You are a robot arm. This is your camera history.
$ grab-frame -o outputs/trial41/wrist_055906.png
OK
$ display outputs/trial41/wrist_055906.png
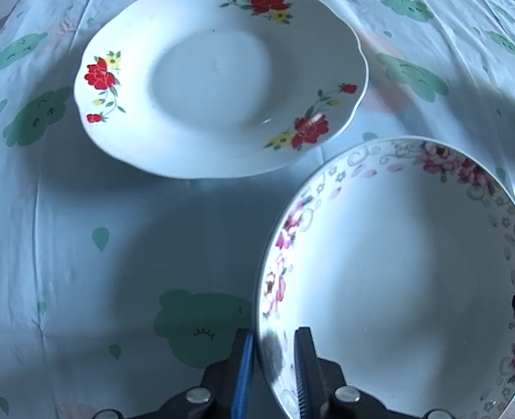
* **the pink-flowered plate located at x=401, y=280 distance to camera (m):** 0.15
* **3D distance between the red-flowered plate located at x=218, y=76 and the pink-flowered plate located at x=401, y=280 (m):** 0.17
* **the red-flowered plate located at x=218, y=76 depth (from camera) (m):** 0.19
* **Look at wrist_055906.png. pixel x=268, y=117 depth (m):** 0.18
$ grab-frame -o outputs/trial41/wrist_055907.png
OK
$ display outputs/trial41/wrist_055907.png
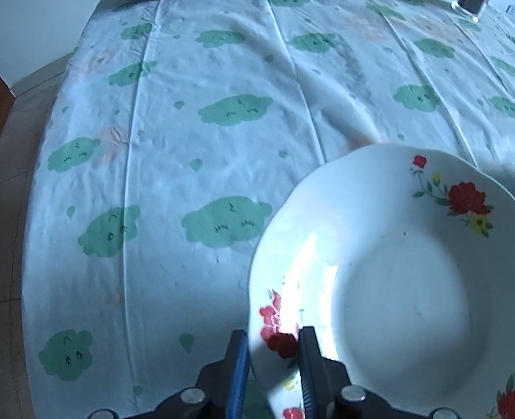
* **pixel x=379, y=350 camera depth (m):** 0.13
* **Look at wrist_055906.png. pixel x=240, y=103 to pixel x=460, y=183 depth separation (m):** 0.03
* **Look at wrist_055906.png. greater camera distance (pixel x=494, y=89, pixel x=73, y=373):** pixel x=494, y=89
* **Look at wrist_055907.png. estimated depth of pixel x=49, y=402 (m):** 0.18
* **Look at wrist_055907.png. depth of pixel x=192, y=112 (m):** 0.30
